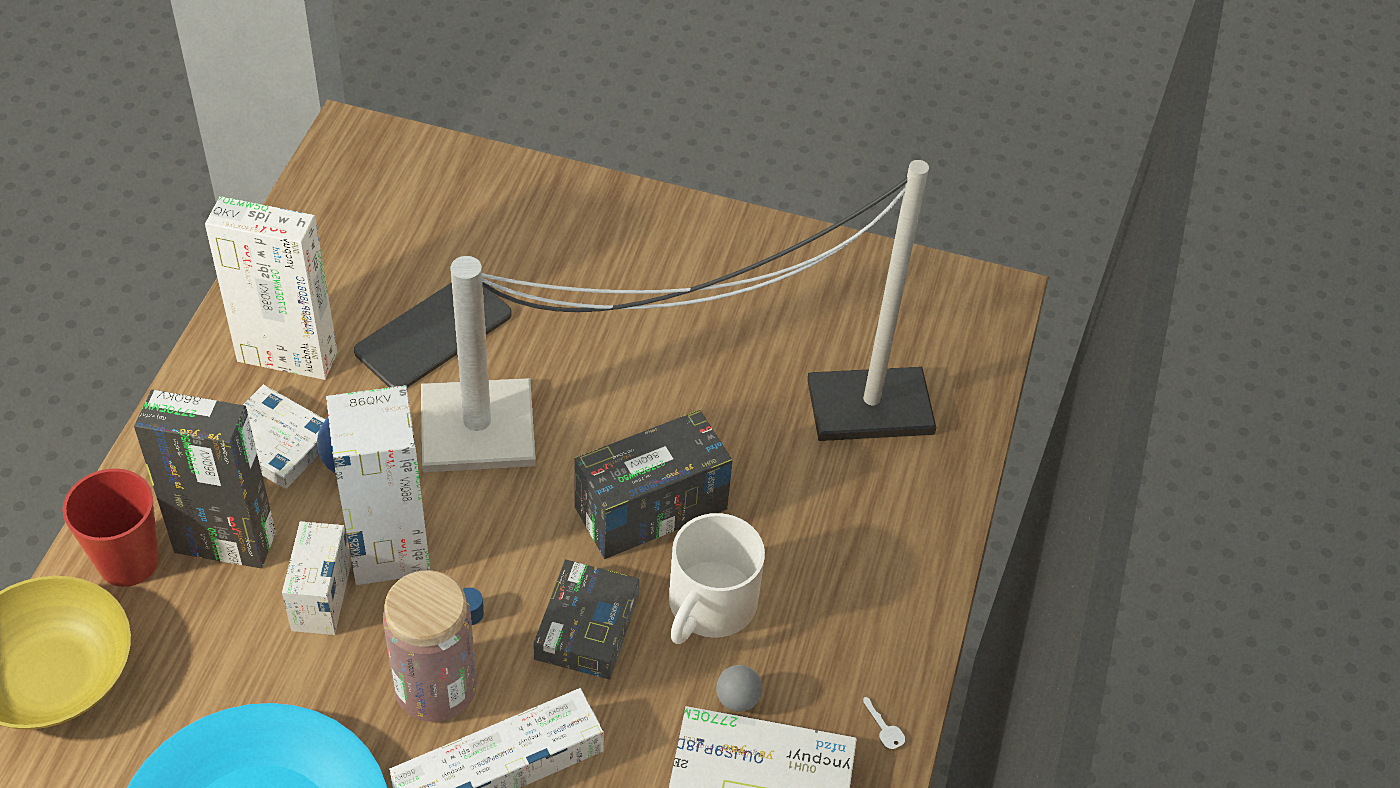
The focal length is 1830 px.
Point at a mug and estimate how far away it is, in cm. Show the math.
Pixel: (714, 564)
Endpoints: (712, 636), (721, 514)
Size in the image = √((721 - 712)² + (636 - 514)²) = 122 px
Actual size ≈ 10.8 cm
Depth = focal length · actual size / size in the image = 1830 · 10.8 / 122 = 162.0 cm
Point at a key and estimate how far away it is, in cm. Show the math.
Pixel: (886, 732)
Endpoints: (865, 697), (898, 747)
Size in the image = √((898 - 865)² + (747 - 697)²) = 60 px
Actual size ≈ 5.2 cm
Depth = focal length · actual size / size in the image = 1830 · 5.2 / 60 = 158.6 cm
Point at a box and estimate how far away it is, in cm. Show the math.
Pixel: (652, 483)
Endpoints: (578, 513), (727, 452)
Size in the image = √((727 - 578)² + (513 - 452)²) = 161 px
Actual size ≈ 14.8 cm
Depth = focal length · actual size / size in the image = 1830 · 14.8 / 161 = 168.2 cm
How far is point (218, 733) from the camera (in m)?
1.537
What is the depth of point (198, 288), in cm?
289.5
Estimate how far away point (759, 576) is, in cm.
160.2
